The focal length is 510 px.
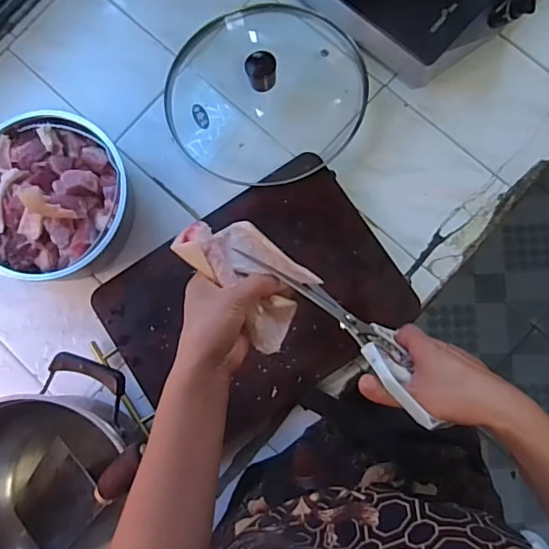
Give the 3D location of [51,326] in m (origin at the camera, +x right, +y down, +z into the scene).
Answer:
(-0.296, 0.070, 0.666)

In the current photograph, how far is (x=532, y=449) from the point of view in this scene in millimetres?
377

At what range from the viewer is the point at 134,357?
632 millimetres

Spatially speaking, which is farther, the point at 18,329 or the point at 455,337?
the point at 455,337

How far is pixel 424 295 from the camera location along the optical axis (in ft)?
2.10

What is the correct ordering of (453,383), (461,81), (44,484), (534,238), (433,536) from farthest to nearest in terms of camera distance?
(534,238), (461,81), (44,484), (453,383), (433,536)

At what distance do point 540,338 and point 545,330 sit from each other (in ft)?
0.07

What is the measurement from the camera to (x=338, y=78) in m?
0.71

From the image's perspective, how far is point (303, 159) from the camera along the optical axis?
0.66m

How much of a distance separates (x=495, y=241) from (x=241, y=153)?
2.918 ft

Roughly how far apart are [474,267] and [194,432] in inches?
43.65

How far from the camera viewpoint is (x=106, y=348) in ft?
2.12

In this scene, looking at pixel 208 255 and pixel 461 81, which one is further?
pixel 461 81

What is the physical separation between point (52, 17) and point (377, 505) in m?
0.78

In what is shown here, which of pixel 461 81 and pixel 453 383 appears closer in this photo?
pixel 453 383

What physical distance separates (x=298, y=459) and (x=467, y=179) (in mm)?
416

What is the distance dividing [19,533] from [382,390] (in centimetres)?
49.9

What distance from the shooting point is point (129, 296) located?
2.109ft

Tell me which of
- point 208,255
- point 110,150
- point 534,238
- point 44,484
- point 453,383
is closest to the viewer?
point 453,383

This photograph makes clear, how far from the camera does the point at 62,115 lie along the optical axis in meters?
0.65

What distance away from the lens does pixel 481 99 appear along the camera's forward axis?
0.69 meters

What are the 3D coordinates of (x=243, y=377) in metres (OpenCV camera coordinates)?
(-0.039, 0.128, 0.621)

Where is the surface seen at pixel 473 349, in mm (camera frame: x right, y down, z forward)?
(519, 198, 1338)
